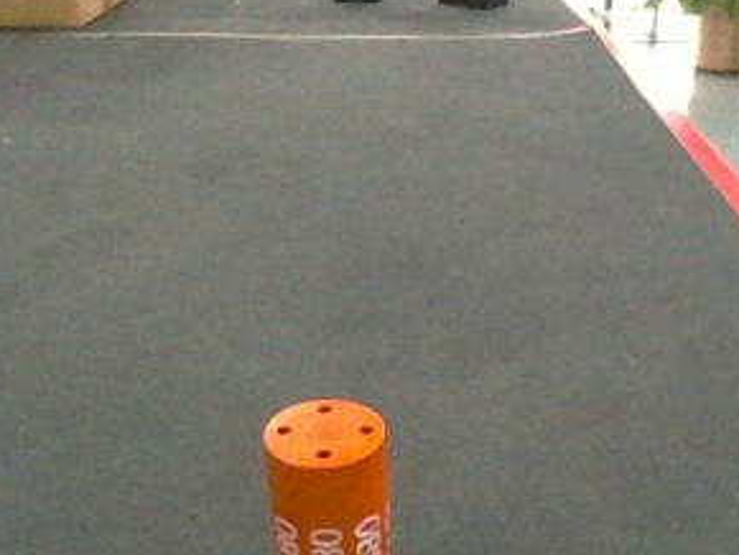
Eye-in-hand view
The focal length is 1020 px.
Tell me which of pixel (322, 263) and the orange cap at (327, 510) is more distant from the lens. pixel (322, 263)
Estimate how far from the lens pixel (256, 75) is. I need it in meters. 1.242 meters
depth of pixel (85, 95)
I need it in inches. 45.7 inches
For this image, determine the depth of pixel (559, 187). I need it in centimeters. 86.8 centimeters
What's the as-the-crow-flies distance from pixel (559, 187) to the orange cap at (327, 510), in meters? 0.562 meters
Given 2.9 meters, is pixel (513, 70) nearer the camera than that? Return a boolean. true
